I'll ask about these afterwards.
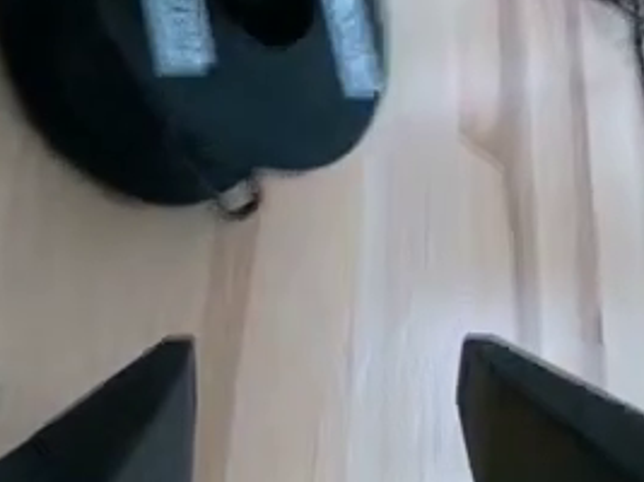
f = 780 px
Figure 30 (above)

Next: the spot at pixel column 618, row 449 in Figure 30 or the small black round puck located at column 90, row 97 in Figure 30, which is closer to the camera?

spot at pixel column 618, row 449 in Figure 30

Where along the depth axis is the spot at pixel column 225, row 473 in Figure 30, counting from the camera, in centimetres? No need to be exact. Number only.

15

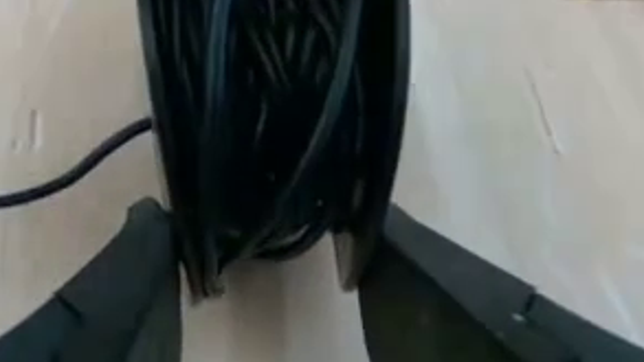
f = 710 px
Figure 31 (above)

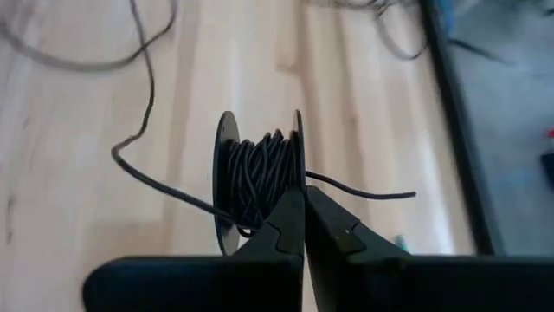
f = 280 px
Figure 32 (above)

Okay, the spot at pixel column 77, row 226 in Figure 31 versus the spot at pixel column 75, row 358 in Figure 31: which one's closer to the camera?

spot at pixel column 75, row 358 in Figure 31

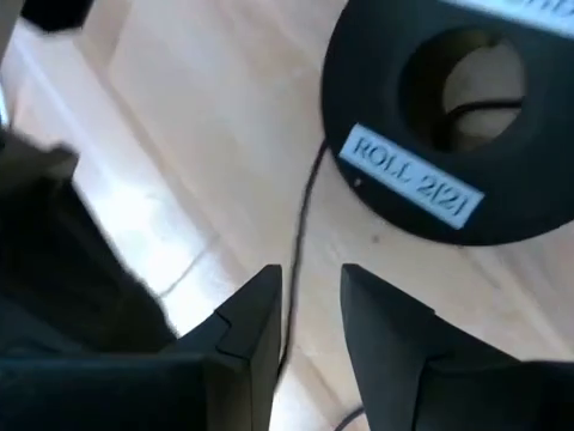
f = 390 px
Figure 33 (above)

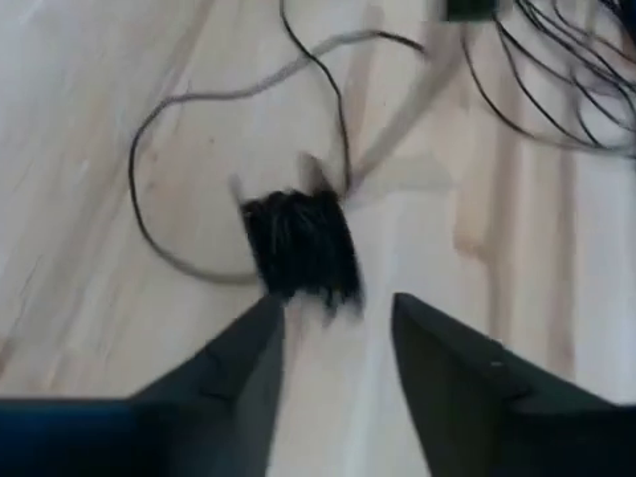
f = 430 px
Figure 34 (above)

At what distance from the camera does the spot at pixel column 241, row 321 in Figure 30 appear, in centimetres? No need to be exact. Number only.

16

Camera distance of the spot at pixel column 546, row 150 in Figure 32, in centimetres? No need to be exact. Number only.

218

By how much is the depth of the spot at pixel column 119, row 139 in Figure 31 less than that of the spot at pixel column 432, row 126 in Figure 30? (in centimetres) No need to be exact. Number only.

8

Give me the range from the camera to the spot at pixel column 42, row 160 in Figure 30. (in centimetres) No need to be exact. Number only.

13

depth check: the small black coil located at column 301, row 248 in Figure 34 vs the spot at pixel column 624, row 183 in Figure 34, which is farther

spot at pixel column 624, row 183 in Figure 34

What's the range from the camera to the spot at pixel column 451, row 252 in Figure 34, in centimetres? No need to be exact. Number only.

26

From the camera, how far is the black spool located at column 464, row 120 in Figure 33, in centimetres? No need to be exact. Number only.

11

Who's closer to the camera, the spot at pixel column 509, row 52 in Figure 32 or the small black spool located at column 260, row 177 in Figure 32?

small black spool located at column 260, row 177 in Figure 32

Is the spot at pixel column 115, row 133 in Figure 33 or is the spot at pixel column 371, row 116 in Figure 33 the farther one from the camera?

spot at pixel column 115, row 133 in Figure 33

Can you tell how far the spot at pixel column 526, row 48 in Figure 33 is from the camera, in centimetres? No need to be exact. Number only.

8

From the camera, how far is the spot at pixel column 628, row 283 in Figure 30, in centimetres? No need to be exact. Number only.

31

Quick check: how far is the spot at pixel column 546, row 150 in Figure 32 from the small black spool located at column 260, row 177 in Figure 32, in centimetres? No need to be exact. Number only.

296

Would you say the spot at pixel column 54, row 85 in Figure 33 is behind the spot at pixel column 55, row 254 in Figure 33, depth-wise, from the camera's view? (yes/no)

yes

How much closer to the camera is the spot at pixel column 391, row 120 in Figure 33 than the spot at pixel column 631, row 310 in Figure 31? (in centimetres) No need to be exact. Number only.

5

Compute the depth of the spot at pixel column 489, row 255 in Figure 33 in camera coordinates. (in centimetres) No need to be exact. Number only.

12

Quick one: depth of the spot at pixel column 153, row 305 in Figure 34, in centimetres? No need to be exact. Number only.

20

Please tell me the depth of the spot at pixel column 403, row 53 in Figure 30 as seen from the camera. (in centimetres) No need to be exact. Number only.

23

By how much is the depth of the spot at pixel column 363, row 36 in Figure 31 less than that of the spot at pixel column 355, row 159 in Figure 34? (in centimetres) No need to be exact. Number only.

16

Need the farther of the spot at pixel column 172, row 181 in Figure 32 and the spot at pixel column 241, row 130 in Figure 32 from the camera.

spot at pixel column 241, row 130 in Figure 32

